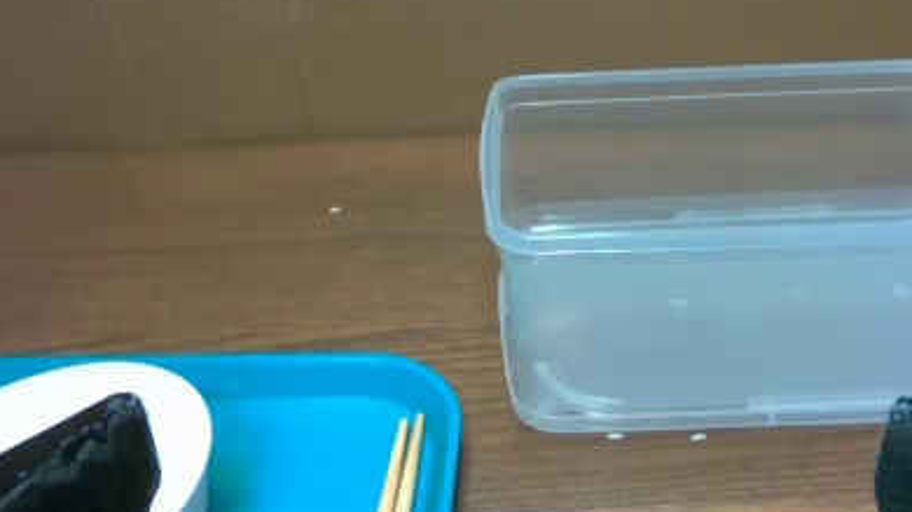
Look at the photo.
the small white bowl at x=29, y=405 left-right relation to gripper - Left
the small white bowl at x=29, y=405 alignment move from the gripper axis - Left by 8 inches / down by 6 inches
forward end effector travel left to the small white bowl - 6 inches
